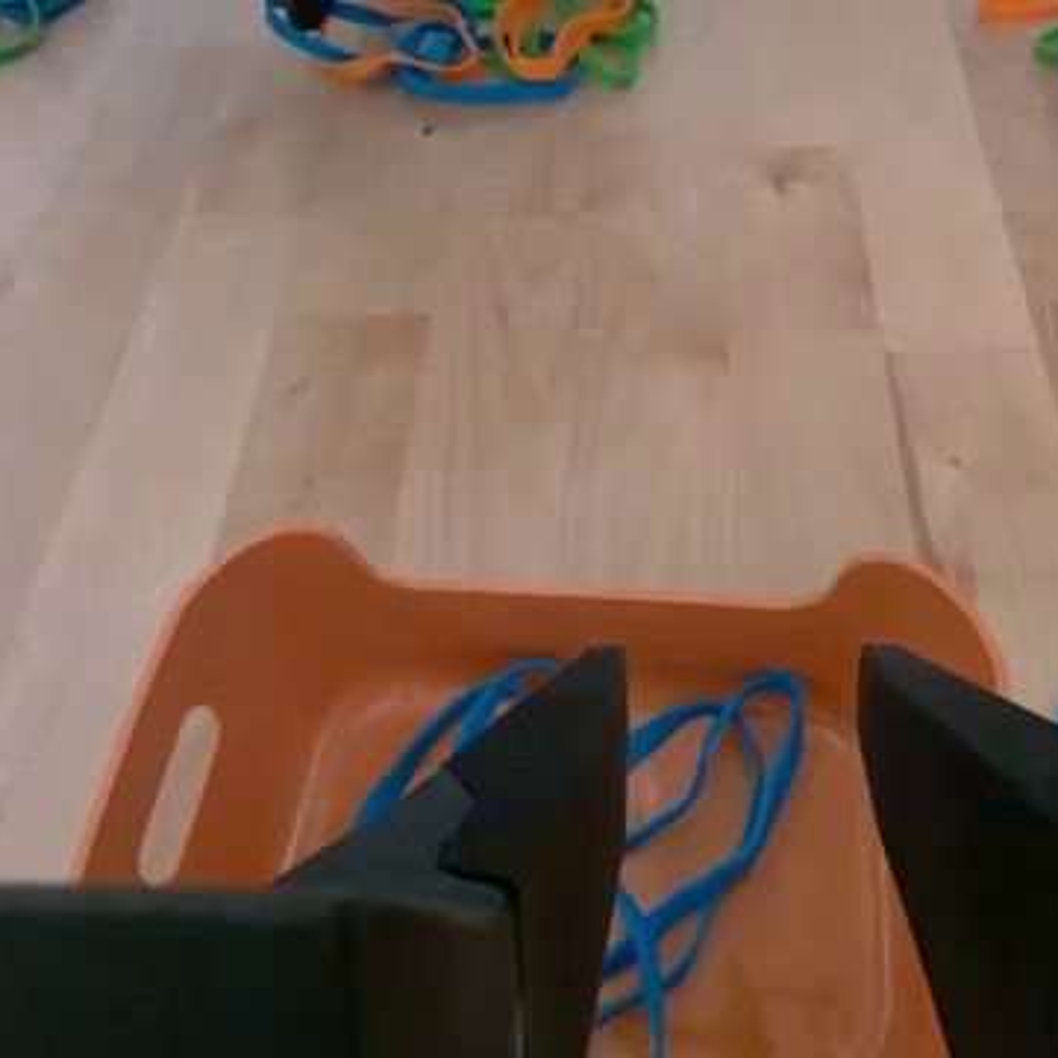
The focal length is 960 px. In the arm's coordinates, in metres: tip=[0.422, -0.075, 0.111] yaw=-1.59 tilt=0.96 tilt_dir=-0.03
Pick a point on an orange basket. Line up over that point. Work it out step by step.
Orange basket: at (318, 648)
Going straight down, the gripper lands at: (706, 929)
Gap right in the picture ≈ -0.085 m
Gap up in the picture ≈ 0.053 m
Picture right, in the arm's axes = (cos(yaw), sin(yaw)) = (cos(-1.59), sin(-1.59)) = (-0.019, -1.000)
Picture up, in the arm's axes = (-sin(yaw), cos(yaw)) = (1.000, -0.019)
Move = gap right · picture right + gap up · picture up = -0.085 · (-0.019, -1.000) + 0.053 · (1.000, -0.019) = (0.055, 0.084) m
Target = tip + move = (0.422, -0.075) + (0.055, 0.084) = (0.477, 0.009) m
Distance to move = √(0.055² + 0.084²) = 0.100 m
Lined up already (within 0.02 m)? 0.100 ≥ 0.02, so no
